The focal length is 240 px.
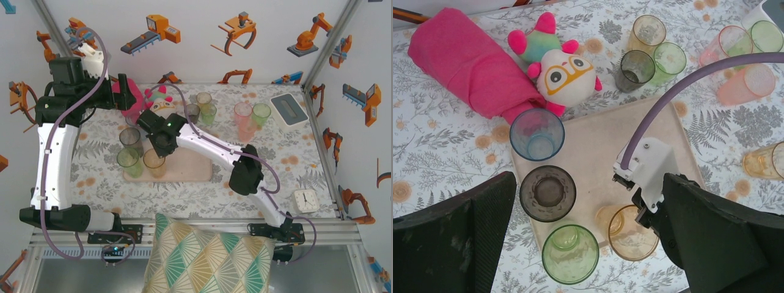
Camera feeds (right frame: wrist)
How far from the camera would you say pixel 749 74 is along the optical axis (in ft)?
1.645

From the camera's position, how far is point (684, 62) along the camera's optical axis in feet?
1.651

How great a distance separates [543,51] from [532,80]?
0.195 ft

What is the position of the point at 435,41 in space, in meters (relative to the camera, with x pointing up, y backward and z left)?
(0.193, -0.432, 0.275)

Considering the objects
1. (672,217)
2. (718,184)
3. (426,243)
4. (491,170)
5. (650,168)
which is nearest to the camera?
(426,243)

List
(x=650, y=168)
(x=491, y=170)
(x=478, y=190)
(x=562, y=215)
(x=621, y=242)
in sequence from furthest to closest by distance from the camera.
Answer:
(x=491, y=170) > (x=621, y=242) > (x=562, y=215) > (x=650, y=168) > (x=478, y=190)

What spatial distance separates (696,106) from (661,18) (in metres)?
0.244

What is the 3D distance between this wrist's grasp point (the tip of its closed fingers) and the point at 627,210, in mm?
260

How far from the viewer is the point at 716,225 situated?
0.280 ft

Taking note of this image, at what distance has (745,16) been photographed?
629 millimetres

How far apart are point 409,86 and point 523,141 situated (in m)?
0.264

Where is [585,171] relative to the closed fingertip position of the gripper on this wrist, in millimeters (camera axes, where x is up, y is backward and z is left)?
(-34, -357, 2)

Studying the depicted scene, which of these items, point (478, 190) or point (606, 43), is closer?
point (478, 190)

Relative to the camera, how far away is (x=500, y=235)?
0.125 metres

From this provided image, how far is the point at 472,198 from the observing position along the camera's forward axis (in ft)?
0.320

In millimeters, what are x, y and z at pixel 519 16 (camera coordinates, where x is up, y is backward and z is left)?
(300, -547, 153)

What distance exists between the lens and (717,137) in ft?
1.874

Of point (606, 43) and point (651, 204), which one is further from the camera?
point (606, 43)

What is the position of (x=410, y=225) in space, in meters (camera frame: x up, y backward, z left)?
(-0.021, -0.064, 0.048)

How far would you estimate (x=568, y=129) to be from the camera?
515 mm

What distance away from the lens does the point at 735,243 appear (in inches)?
2.91

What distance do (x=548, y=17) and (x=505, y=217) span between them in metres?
0.457

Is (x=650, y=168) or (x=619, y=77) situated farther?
(x=619, y=77)

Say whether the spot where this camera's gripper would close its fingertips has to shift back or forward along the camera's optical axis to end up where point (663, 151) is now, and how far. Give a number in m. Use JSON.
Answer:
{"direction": "forward", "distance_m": 0.098}

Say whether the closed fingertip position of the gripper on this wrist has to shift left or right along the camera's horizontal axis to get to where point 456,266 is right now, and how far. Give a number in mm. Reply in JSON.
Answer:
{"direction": "left", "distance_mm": 47}

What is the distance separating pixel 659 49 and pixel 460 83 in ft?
1.327

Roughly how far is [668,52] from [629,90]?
0.397ft
